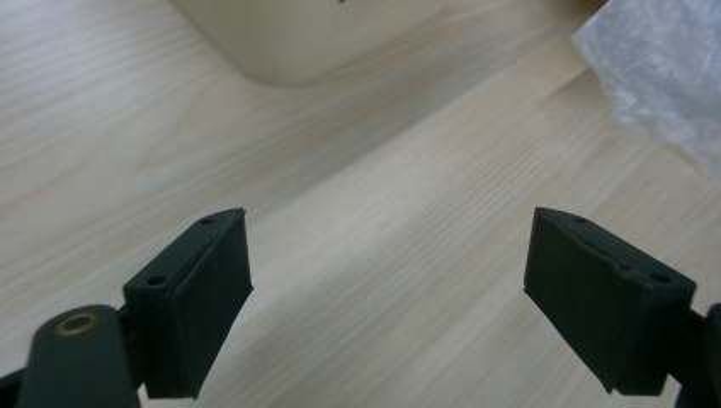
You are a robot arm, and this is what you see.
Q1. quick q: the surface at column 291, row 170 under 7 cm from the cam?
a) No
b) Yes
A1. a

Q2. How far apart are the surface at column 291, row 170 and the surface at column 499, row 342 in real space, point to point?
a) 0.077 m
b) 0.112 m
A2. b

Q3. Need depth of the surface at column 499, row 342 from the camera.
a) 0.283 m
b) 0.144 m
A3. b

